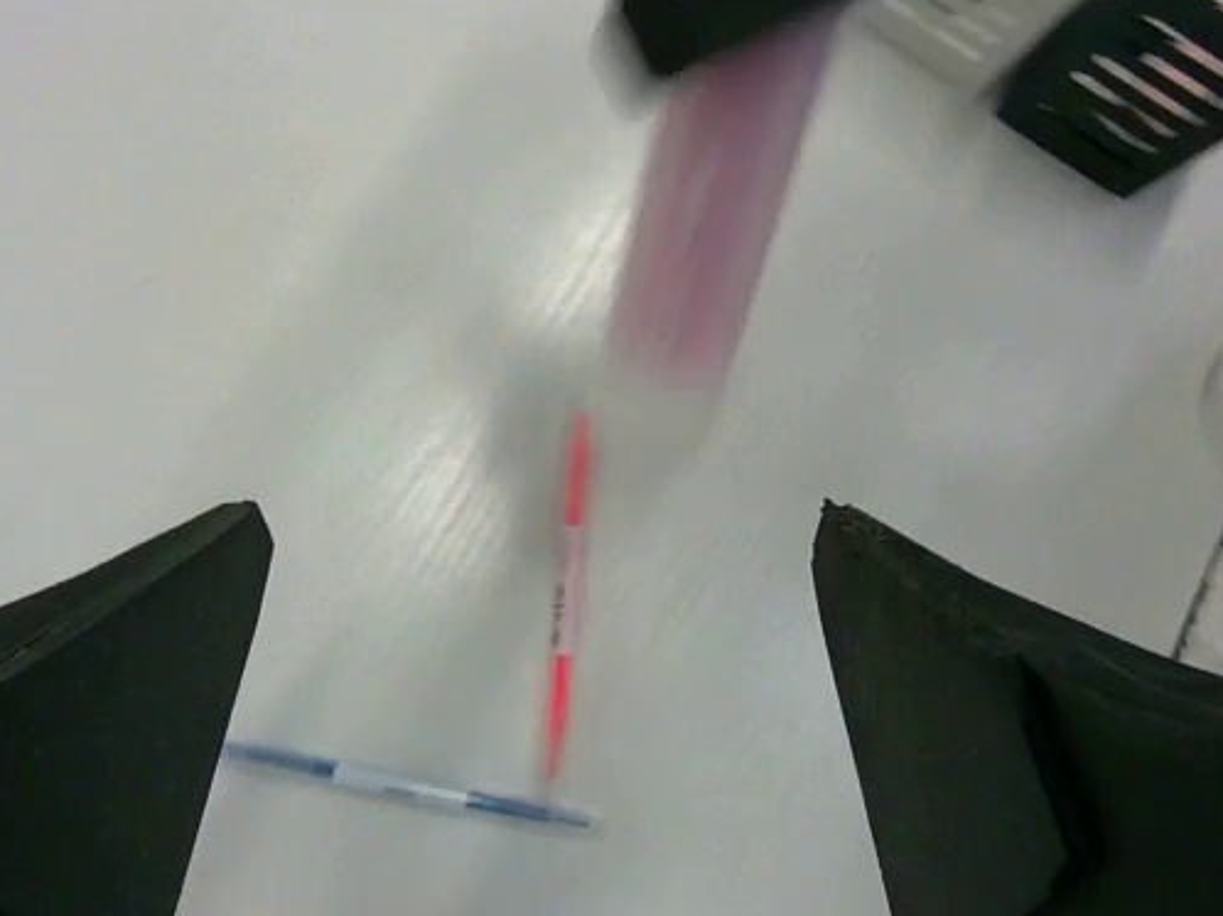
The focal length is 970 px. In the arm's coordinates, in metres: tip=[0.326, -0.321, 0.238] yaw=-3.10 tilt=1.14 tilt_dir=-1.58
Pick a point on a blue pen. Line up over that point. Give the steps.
Blue pen: at (406, 782)
Going straight down, the gripper lands at: (494, 610)
Error right in the picture ≈ -0.032 m
Error up in the picture ≈ -0.061 m
Picture right, in the arm's axes = (cos(yaw), sin(yaw)) = (cos(-3.10), sin(-3.10)) = (-0.999, -0.042)
Picture up, in the arm's axes = (-sin(yaw), cos(yaw)) = (0.042, -0.999)
Move = error right * picture right + error up * picture up = -0.032 * (-0.999, -0.042) + (-0.061) * (0.042, -0.999) = (0.029, 0.062) m
Target = tip + move = (0.326, -0.321) + (0.029, 0.062) = (0.355, -0.259) m
Distance to move = sqrt(0.029^2 + 0.062^2) = 0.068 m
Already lined up (within 0.02 m)? 0.068 >= 0.02, so no
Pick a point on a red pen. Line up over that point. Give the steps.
Red pen: at (566, 602)
Going straight down, the gripper lands at: (494, 610)
Error right in the picture ≈ 0.027 m
Error up in the picture ≈ 0.002 m
Picture right, in the arm's axes = (cos(yaw), sin(yaw)) = (cos(-3.10), sin(-3.10)) = (-0.999, -0.042)
Picture up, in the arm's axes = (-sin(yaw), cos(yaw)) = (0.042, -0.999)
Move = error right * picture right + error up * picture up = 0.027 * (-0.999, -0.042) + 0.002 * (0.042, -0.999) = (-0.027, -0.003) m
Target = tip + move = (0.326, -0.321) + (-0.027, -0.003) = (0.299, -0.324) m
Distance to move = sqrt((-0.027)^2 + (-0.003)^2) = 0.027 m
Already lined up (within 0.02 m)? 0.027 >= 0.02, so no
